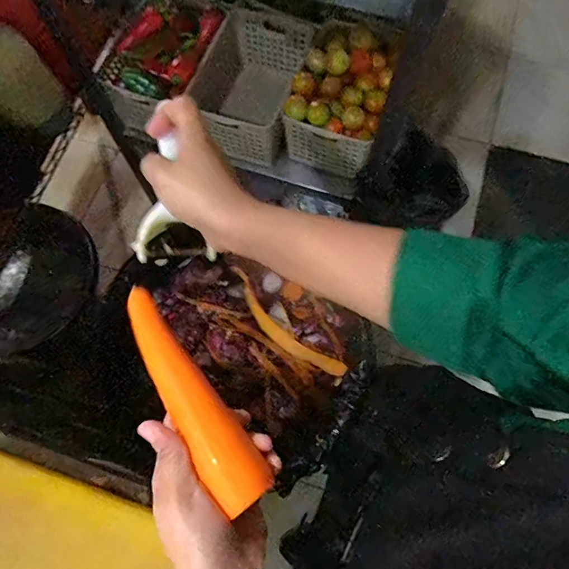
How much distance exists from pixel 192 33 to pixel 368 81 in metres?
0.36

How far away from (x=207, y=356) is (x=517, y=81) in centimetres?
62.1

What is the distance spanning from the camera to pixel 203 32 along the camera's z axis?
2.910ft

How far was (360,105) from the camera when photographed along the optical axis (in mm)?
825

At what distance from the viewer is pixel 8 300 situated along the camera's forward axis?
52.44 inches

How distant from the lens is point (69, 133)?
1.04 m

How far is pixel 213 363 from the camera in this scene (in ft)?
2.60

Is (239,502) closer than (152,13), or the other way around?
(239,502)

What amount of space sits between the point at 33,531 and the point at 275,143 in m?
0.72

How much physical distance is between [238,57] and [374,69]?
1.055 feet

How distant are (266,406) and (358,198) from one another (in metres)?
0.46

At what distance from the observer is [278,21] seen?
91.0 cm

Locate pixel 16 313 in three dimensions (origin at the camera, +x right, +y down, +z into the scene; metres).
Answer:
(-0.800, 0.088, 1.342)

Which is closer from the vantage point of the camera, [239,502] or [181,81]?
[239,502]

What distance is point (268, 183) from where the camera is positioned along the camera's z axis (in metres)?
0.98

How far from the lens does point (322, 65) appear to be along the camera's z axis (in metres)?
0.82

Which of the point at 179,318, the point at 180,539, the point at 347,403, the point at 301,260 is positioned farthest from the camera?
the point at 179,318

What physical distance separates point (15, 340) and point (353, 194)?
3.537 ft

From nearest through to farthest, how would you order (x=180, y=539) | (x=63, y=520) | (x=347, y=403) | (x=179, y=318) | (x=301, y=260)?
(x=180, y=539)
(x=301, y=260)
(x=63, y=520)
(x=347, y=403)
(x=179, y=318)

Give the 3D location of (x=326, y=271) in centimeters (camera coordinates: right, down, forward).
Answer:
(3.1, -1.0, 33.8)

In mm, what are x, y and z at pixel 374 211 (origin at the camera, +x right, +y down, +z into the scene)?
(188, -153, 944)

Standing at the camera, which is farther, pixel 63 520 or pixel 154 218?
pixel 63 520

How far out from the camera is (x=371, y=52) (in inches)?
32.92
